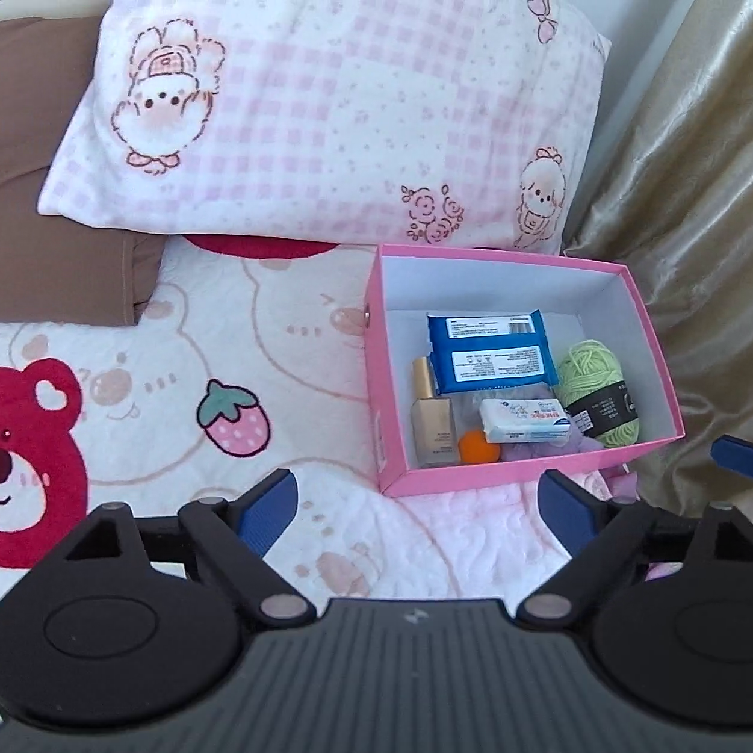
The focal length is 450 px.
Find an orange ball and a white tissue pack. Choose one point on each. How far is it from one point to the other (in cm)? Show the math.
Orange ball: at (477, 446), depth: about 40.4 cm
White tissue pack: at (523, 419), depth: about 39.9 cm
Offset across the image: about 4.9 cm
Depth offset = 40.4 - 39.9 = 0.5 cm
Straight-line distance = sqrt(offset across the image^2 + depth offset^2) = sqrt(4.9^2 + 0.5^2) = 4.9 cm
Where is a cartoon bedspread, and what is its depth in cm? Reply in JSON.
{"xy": [108, 421], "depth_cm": 35.9}
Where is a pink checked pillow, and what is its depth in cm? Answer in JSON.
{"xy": [325, 120], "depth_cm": 40.3}
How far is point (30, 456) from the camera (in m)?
0.31
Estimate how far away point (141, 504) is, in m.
0.34
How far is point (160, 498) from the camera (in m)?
0.34
